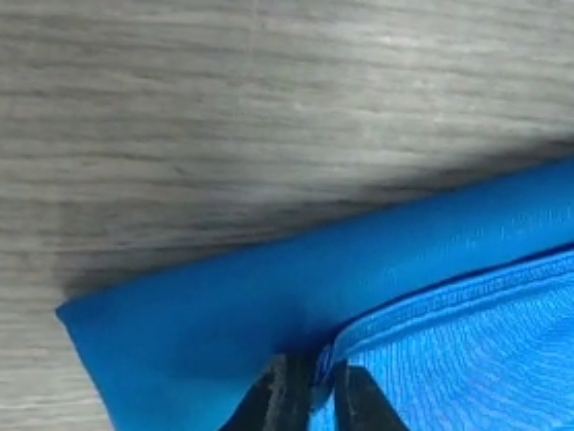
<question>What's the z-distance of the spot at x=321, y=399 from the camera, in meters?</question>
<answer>Approximately 0.155 meters.</answer>
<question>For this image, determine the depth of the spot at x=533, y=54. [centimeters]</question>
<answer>14.4 centimeters or so.</answer>
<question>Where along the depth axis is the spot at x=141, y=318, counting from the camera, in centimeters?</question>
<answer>About 14.4 centimeters from the camera.</answer>
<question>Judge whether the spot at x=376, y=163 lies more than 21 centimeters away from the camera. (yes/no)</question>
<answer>no</answer>
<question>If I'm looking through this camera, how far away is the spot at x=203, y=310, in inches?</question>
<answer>The camera is 5.7 inches from the spot at x=203, y=310.</answer>
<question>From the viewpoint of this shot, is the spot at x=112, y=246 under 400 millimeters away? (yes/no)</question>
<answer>yes</answer>
